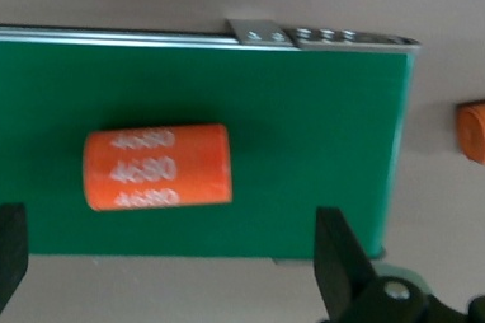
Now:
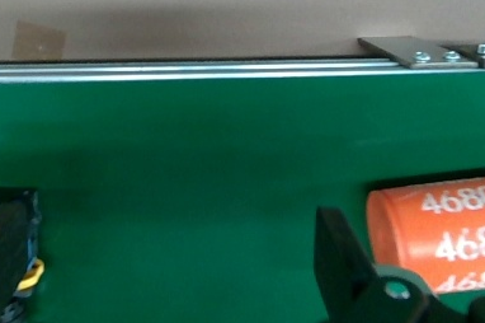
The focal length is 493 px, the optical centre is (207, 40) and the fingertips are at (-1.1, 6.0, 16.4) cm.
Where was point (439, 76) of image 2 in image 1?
[261, 52]
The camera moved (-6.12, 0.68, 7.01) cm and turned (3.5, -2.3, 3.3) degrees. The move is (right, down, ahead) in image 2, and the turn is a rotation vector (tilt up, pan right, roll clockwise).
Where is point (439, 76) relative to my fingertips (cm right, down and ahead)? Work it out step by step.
Match in image 1: (261, 52)
Lens distortion: small
Without the rotation = (261, 52) rotated by (-3.5, 2.3, -3.3) degrees = (283, 79)
Disparity in x = 283 - 439 = -156 px
Pixels from centre = 283 - 207 = 76 px
Depth = (focal length * move right - pixels from centre * move ahead) / disparity = (493 * (-6.12) - 76 * 7.01) / (-156) = (-3017.16 - 532.76) / (-156) = -3549.92 / (-156) = 22.8 cm
Right of the camera = (x - centre x) * depth / focal length = (439 - 207) * 22.8 / 493 = 10.7 cm
Down from the camera = (y - centre y) * depth / focal length = (76 - 40) * 22.8 / 493 = 1.7 cm
Offset = (right, down, depth) - fingertips = (10.7, 1.7, 22.8) - (-1.1, 6.0, 16.4) = (11.8, -4.3, 6.4) cm
Between the fingers? no
